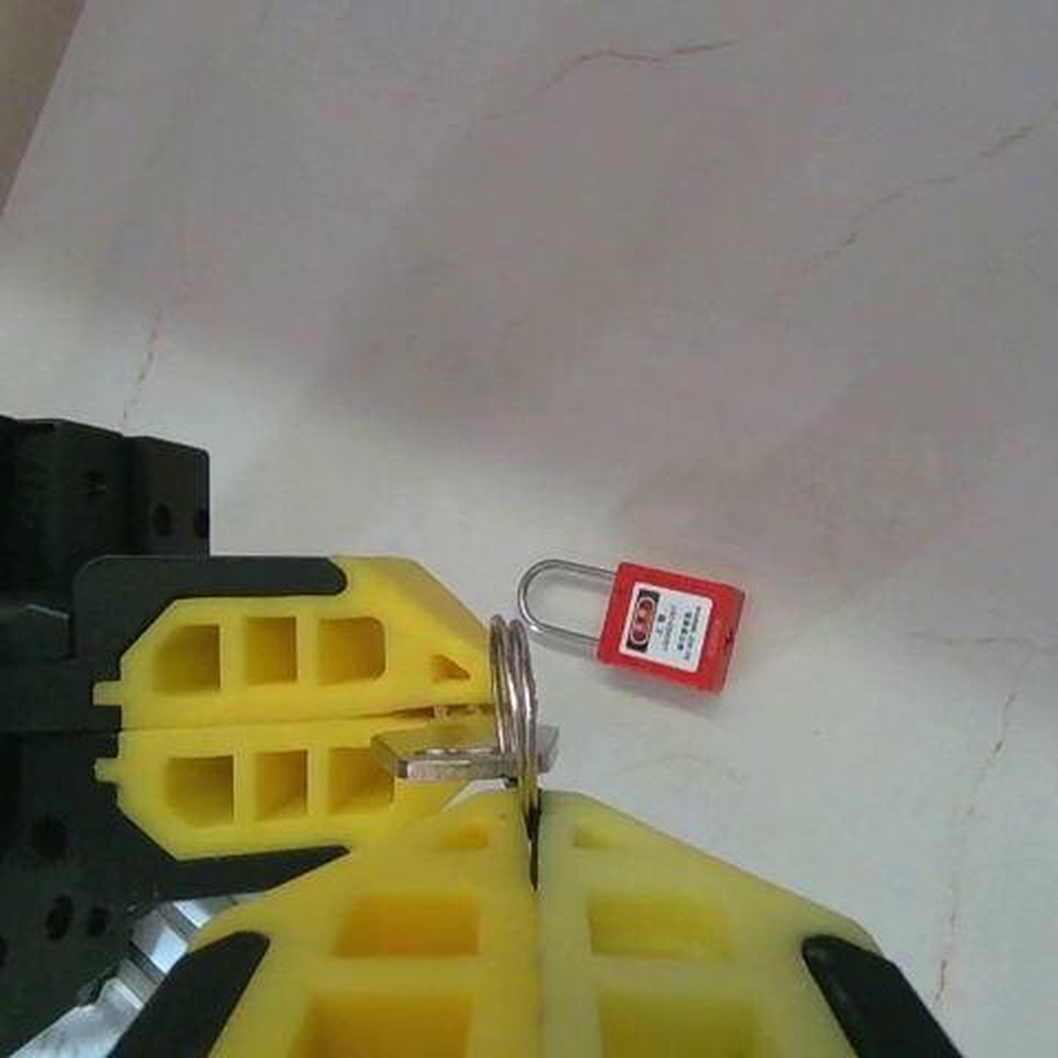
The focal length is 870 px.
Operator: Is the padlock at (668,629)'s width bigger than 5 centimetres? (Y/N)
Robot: N.
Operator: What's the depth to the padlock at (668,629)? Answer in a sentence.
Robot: Relative to the camera, the padlock at (668,629) sits at a depth of 31.5 centimetres.
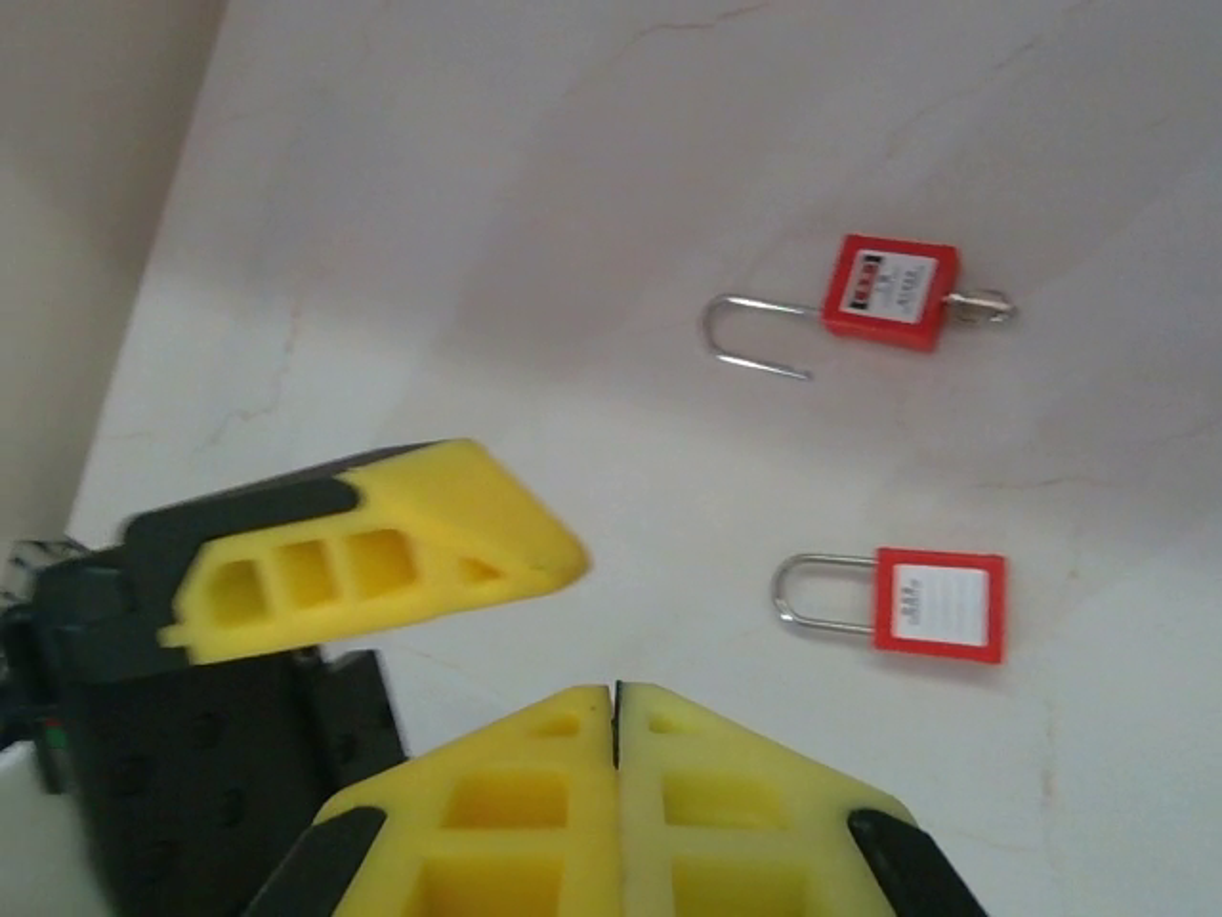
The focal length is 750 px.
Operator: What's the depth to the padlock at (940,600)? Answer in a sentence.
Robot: Relative to the camera, the padlock at (940,600) sits at a depth of 27.3 centimetres.
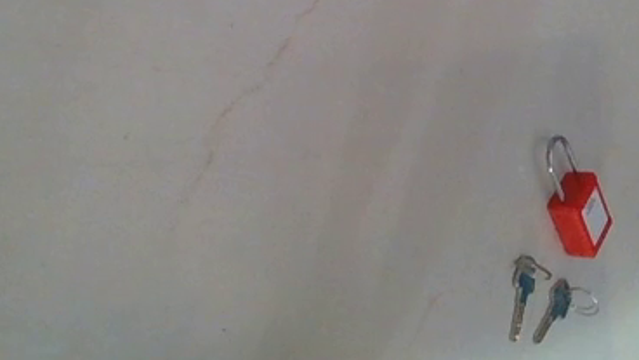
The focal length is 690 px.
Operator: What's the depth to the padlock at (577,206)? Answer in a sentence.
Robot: Relative to the camera, the padlock at (577,206) sits at a depth of 44.7 centimetres.
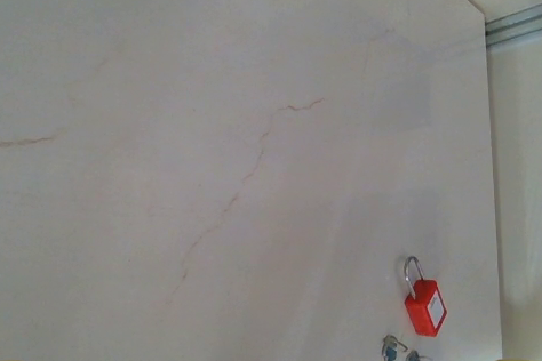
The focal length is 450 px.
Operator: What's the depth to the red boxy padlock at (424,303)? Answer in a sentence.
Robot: Relative to the camera, the red boxy padlock at (424,303) sits at a depth of 44.5 centimetres.
